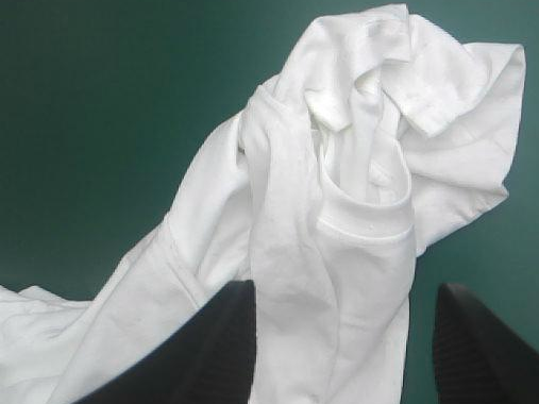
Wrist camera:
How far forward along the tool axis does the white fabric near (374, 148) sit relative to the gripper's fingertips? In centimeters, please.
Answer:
Approximately 18.2 cm.
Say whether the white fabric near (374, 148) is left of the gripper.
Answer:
No
